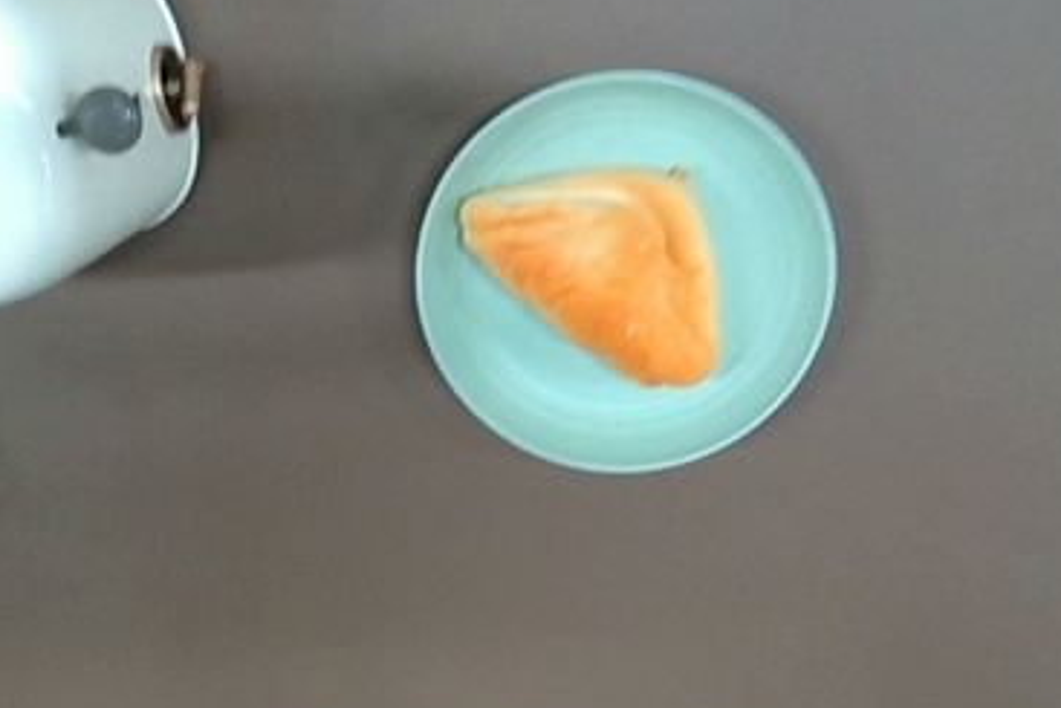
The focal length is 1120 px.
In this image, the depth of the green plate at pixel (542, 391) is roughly 22.4 inches.
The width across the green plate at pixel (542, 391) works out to 7.9 inches.
